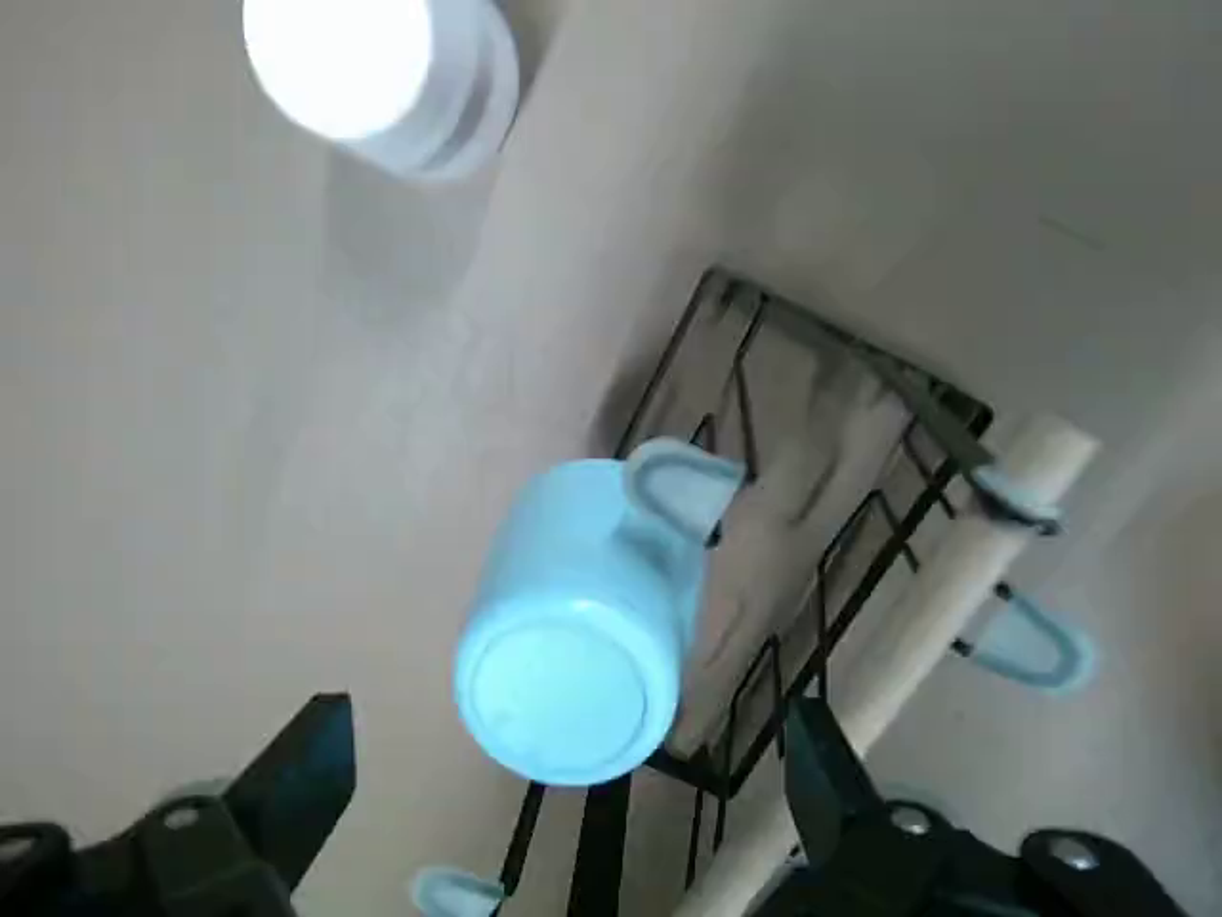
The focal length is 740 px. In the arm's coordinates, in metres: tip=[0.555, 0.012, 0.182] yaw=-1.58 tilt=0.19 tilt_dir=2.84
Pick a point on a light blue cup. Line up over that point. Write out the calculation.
Light blue cup: pixel (575, 644)
Going straight down, the gripper lands at: (585, 655)
Offset right in the picture ≈ -0.002 m
Offset up in the picture ≈ 0.003 m
Picture right, in the arm's axes = (cos(yaw), sin(yaw)) = (cos(-1.58), sin(-1.58)) = (-0.009, -1.000)
Picture up, in the arm's axes = (-sin(yaw), cos(yaw)) = (1.000, -0.009)
Move = offset right × picture right + offset up × picture up = -0.002 × (-0.009, -1.000) + 0.003 × (1.000, -0.009) = (0.003, 0.002) m
Goal = tip + move = (0.555, 0.012) + (0.003, 0.002) = (0.558, 0.014) m
Length of the move = √(0.003² + 0.002²) = 0.004 m
Lined up before moving (within 0.02 m)? 0.004 < 0.02, so yes
